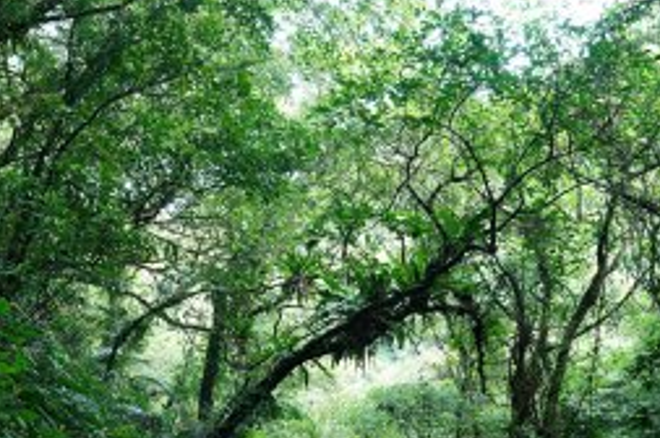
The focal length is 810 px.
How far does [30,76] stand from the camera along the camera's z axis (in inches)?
356

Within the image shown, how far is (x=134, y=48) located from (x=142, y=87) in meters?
0.45

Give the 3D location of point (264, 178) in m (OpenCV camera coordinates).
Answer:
(-0.89, -0.52, 10.85)

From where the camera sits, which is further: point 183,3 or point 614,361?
point 614,361

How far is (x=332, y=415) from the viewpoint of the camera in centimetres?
1634

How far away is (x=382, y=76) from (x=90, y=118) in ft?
10.9

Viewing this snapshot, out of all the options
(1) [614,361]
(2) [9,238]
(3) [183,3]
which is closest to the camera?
(2) [9,238]

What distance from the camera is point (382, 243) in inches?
367

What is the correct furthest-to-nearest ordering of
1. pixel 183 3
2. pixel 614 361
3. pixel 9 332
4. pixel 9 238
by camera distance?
1. pixel 614 361
2. pixel 183 3
3. pixel 9 238
4. pixel 9 332

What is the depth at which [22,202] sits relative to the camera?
750 cm

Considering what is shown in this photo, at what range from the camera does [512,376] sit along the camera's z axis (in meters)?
8.79

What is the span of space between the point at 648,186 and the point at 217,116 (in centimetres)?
514

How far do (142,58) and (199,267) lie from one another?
9.92ft

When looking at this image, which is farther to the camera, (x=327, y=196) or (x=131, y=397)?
(x=327, y=196)

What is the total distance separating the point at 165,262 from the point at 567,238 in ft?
17.0

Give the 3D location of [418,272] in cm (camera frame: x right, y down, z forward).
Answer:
(85, 53, 788)

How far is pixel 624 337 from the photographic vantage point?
1431 cm

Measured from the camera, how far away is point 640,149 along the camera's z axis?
8134 mm

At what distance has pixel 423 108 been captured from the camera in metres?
8.47

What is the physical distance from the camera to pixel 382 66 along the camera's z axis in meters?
9.43

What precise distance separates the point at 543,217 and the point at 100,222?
467 cm

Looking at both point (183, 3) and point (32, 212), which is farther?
point (183, 3)

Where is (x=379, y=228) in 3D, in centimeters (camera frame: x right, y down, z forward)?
(61, 13, 1014)
